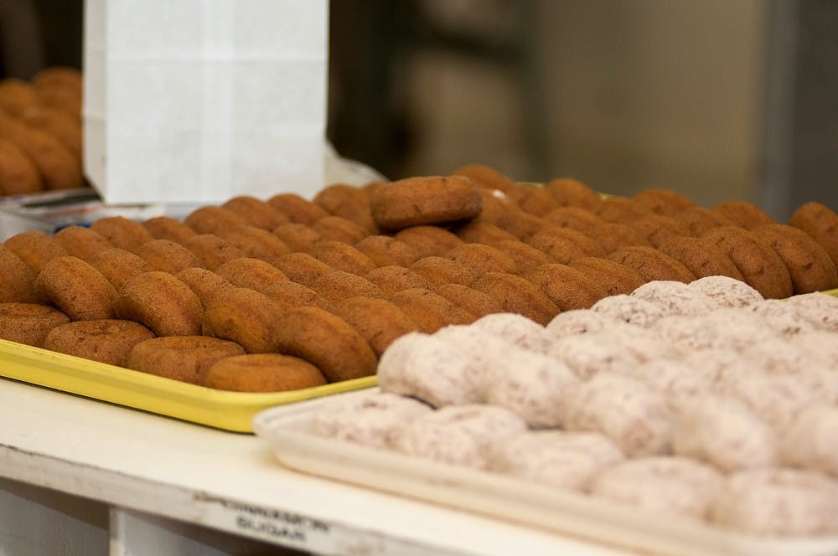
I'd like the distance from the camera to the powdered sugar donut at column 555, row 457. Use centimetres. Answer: 107.3
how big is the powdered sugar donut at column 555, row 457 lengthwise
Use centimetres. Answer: 7.6
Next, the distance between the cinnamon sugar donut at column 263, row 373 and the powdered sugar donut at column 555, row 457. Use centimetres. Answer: 26.3
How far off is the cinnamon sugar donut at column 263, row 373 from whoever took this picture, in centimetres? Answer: 125.5
